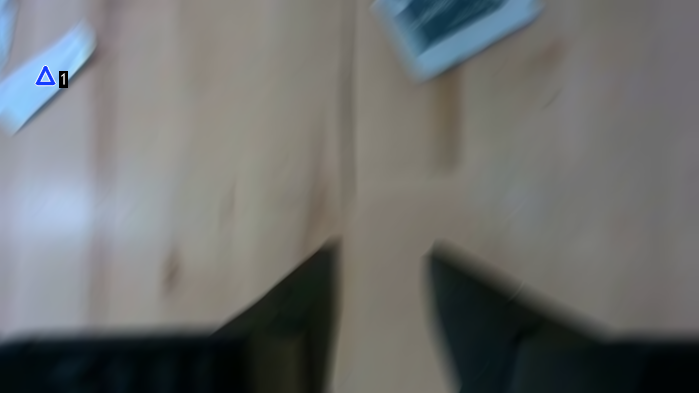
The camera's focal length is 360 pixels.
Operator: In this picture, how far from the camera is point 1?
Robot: ~17.9 cm
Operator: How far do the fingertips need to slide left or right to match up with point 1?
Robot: 16.8 cm left
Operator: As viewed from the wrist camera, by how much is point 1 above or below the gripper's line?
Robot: 5.4 cm up
